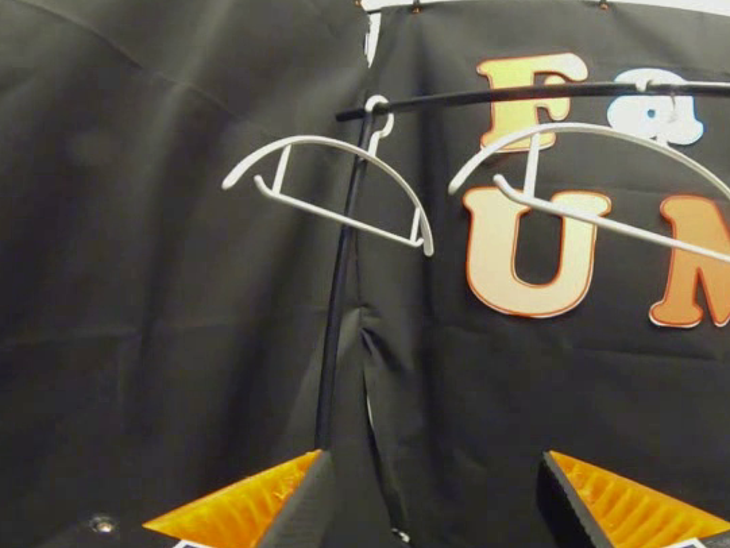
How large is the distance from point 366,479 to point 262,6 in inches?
47.83

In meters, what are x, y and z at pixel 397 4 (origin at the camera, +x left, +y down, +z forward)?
(-0.061, -0.993, 1.152)

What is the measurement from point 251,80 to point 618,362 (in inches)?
37.79

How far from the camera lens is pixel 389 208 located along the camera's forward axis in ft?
3.403

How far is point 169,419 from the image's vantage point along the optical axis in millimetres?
551

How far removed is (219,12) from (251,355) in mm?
680

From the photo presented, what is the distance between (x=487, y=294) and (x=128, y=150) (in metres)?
0.750

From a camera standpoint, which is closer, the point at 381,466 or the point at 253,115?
the point at 253,115

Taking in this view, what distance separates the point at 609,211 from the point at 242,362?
2.648ft

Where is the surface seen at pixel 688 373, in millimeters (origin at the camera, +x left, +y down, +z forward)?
(-655, 248, 686)

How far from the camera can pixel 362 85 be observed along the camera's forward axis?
1068 millimetres

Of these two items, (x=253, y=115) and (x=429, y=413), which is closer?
(x=253, y=115)

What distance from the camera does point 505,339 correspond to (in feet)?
2.923

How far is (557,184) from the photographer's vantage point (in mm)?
860

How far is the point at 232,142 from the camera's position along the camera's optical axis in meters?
0.684

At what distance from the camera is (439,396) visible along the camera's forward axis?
0.953 meters

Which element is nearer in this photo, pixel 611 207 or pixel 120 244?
pixel 120 244

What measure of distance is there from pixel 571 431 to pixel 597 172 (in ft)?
2.153

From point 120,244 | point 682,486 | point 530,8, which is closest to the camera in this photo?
point 120,244

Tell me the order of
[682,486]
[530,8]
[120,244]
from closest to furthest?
[120,244]
[682,486]
[530,8]

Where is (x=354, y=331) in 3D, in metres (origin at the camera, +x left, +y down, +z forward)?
(0.027, 0.148, 0.975)

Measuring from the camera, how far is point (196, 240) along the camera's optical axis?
0.626 metres

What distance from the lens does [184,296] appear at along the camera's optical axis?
0.604 meters
